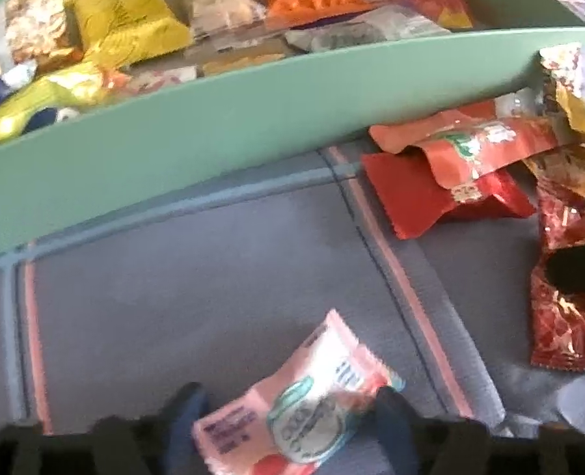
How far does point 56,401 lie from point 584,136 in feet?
0.905

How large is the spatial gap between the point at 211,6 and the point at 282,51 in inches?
2.06

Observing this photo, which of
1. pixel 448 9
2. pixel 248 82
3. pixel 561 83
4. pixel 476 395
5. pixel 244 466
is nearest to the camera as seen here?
pixel 244 466

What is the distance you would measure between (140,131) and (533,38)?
0.213 meters

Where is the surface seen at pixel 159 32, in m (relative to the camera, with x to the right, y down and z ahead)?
(-0.080, -0.126, 0.269)

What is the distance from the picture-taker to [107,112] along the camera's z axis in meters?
0.173

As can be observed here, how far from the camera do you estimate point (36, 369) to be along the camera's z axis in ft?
0.553

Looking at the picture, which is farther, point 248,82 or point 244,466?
point 248,82

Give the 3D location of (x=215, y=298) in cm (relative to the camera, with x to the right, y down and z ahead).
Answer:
(-3.1, 2.4, 19.0)

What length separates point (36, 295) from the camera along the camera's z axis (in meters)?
0.187

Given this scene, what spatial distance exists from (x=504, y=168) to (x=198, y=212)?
5.95 inches

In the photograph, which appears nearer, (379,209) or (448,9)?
(379,209)

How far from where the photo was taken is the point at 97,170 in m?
0.192

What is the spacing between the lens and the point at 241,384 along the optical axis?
0.169 metres

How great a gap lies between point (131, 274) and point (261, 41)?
0.164m

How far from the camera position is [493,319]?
7.36 inches

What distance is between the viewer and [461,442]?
84 mm

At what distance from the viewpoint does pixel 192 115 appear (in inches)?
7.55

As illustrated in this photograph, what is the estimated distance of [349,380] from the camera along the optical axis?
0.489ft

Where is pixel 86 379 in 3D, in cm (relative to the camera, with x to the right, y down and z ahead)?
(-7.9, 5.3, 16.7)

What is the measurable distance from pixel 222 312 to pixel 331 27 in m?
0.186

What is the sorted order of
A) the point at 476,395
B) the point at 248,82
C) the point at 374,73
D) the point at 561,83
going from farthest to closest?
the point at 561,83, the point at 374,73, the point at 248,82, the point at 476,395
